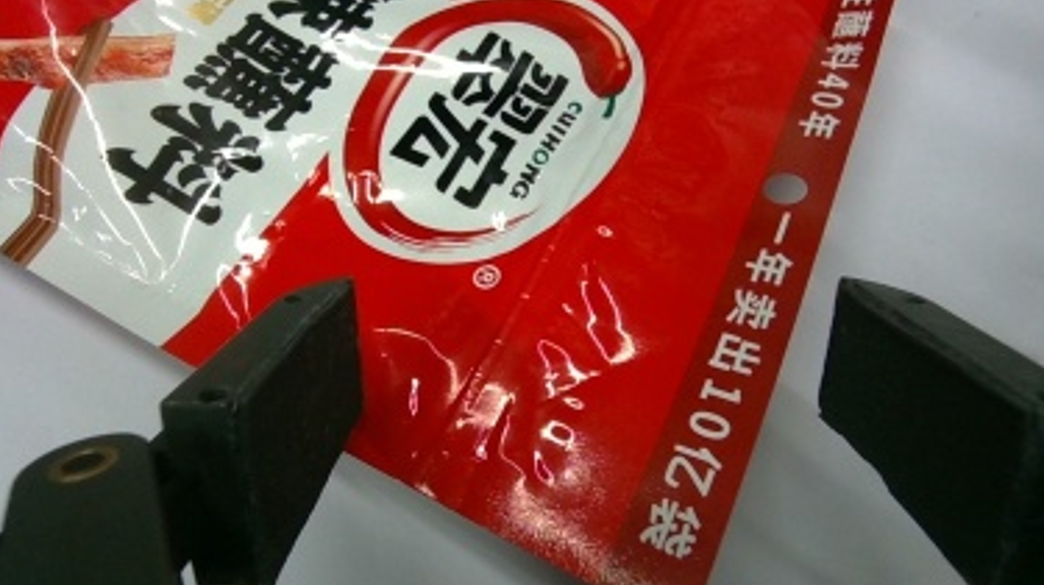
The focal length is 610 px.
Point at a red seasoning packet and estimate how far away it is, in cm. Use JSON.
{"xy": [516, 126], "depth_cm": 13.4}
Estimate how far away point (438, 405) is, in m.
0.10
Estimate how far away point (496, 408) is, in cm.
10.3
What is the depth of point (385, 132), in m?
0.14
